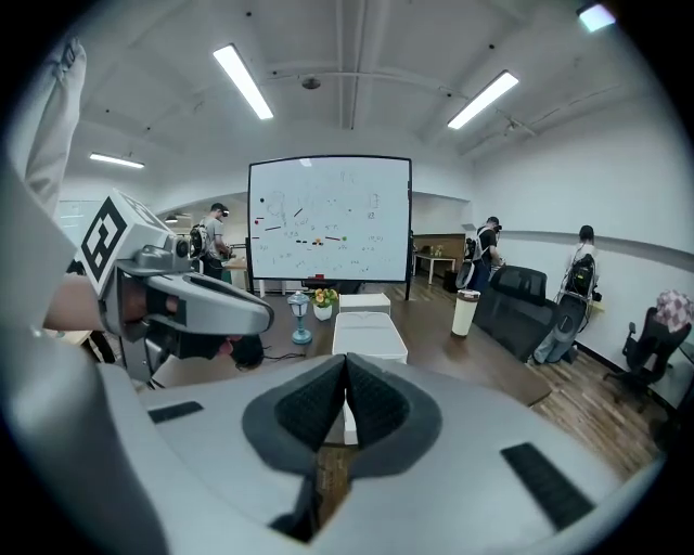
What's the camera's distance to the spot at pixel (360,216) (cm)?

About 106.3 cm

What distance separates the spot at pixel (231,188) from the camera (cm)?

About 278.4 cm

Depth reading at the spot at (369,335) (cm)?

About 48.4 cm

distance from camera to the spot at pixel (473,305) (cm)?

About 52.1 cm

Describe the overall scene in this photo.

A fisheye view from a gripper shows a bright indoor workspace with white walls, ceiling lights and a wood-look floor. A dark table holds a few items, with a large board behind it and office chairs to the right. Several people wearing backpacks are standing around the room, and another gripper-like device with a black-and-white marker is on the left.

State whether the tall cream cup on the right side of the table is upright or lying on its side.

The cup is standing upright.

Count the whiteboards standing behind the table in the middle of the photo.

One whiteboard.

